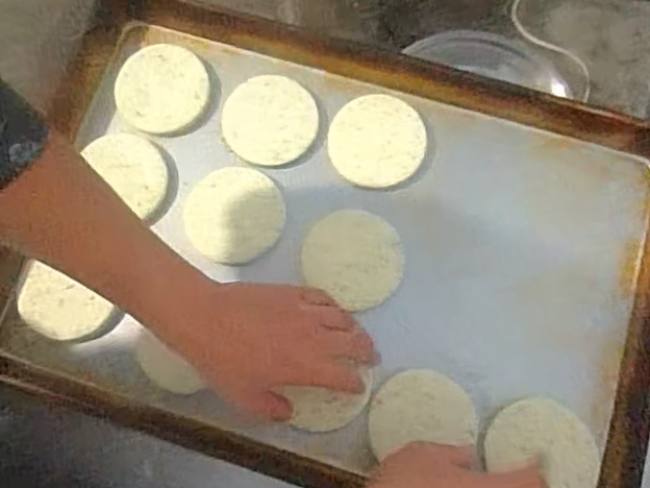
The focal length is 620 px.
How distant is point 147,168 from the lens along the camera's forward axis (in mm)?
645

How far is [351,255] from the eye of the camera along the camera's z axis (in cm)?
61.3

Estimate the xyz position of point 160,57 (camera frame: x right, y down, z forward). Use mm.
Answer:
(-174, -197, 654)

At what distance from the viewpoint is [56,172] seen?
0.409m

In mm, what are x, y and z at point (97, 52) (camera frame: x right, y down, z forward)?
(-241, -202, 651)

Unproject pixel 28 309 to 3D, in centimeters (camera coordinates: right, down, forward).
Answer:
(-28.4, 6.2, 59.5)

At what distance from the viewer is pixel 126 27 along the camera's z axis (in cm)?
63.9

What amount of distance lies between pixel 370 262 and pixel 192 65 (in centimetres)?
28.2

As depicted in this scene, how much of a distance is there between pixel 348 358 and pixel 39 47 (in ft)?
1.472

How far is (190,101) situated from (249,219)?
0.468ft

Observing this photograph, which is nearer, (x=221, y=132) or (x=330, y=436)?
(x=330, y=436)

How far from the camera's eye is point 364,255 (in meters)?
0.611

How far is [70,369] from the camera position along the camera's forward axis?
0.598 m

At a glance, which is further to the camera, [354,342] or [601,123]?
[601,123]

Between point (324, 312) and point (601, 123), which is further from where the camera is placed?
point (601, 123)

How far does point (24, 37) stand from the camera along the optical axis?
0.626 m

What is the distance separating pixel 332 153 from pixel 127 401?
314 mm

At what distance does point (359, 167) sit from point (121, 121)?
0.253 meters

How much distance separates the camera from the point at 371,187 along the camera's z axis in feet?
2.070

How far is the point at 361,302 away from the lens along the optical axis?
1.993 feet

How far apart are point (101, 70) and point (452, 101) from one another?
0.377 meters
